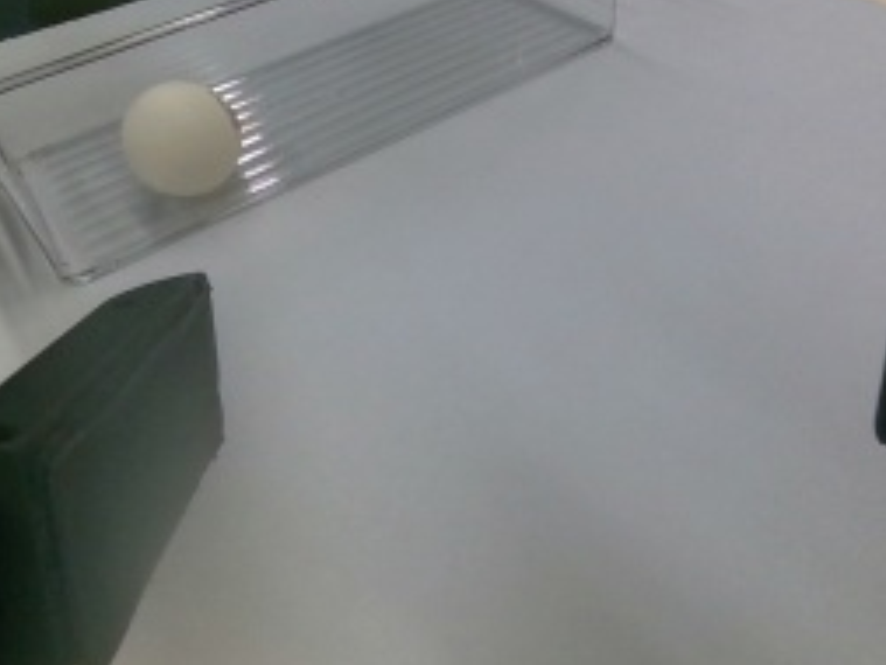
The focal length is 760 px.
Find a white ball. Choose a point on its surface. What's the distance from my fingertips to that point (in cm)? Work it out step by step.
Where the fingertips would meet: pixel (538, 302), depth ≈ 11.2 cm
White ball: pixel (183, 138), depth ≈ 25.0 cm
Forward = object depth − fingertip depth = 25.0 − 11.2 = 13.8 cm
Right of the fingertips ≈ -10.6 cm
Down from the fingertips ≈ -4.6 cm
Total distance = √(forward² + right² + down²) = √(13.8² + (-10.6)² + (-4.6)²) = 18.0 cm
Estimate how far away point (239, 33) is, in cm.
23.9
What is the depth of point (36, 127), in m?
0.217
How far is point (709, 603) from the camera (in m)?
0.159
